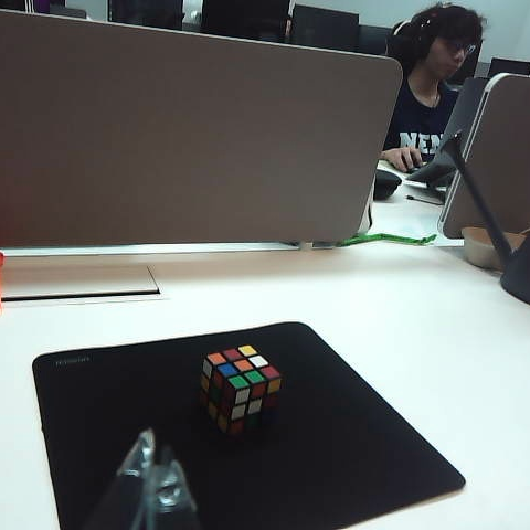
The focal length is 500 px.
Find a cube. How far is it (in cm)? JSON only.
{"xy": [241, 385], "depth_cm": 46.5}
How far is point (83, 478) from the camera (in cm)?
42.2
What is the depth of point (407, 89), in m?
1.94
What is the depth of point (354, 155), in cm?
86.6
